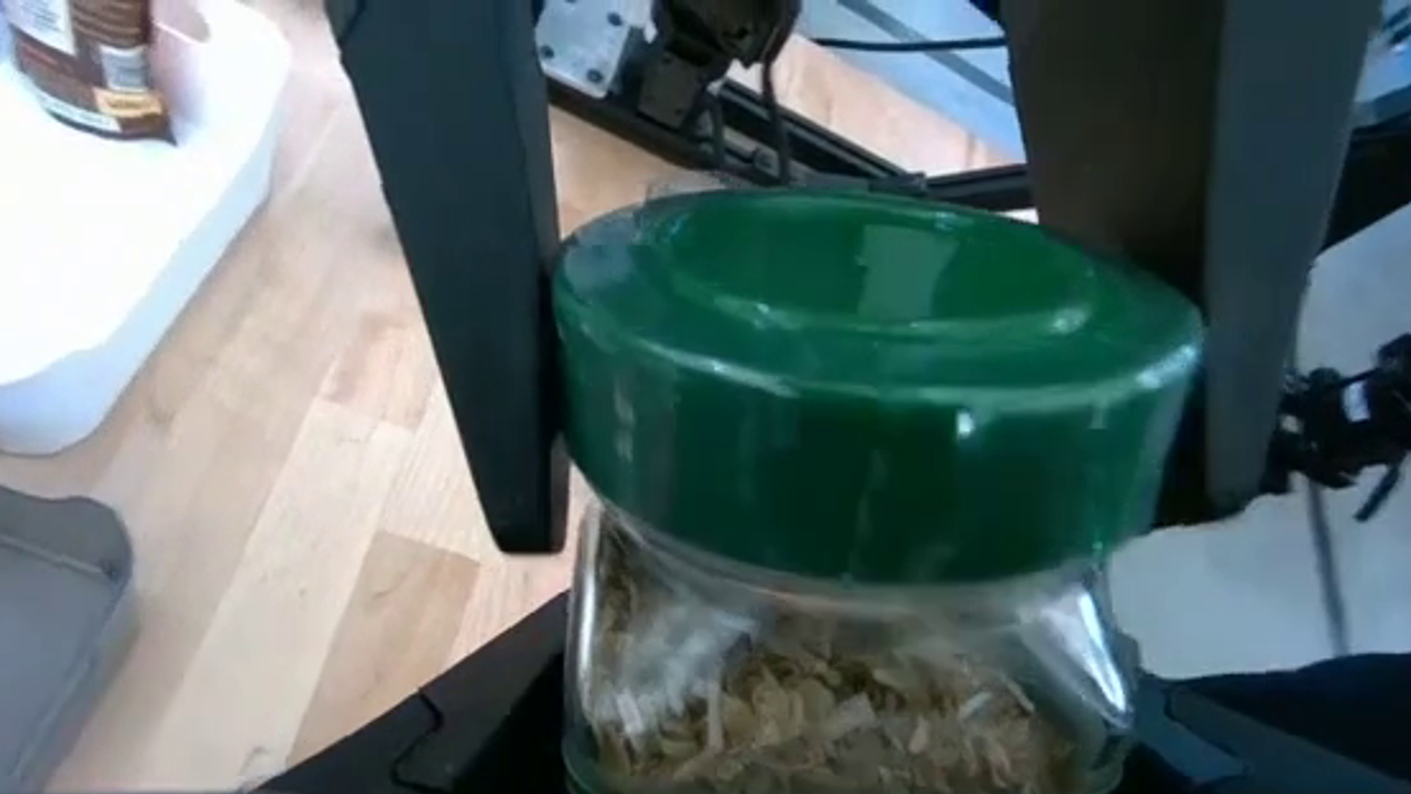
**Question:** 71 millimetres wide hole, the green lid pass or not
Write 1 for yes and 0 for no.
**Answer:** 1

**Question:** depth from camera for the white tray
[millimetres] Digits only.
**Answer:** 354

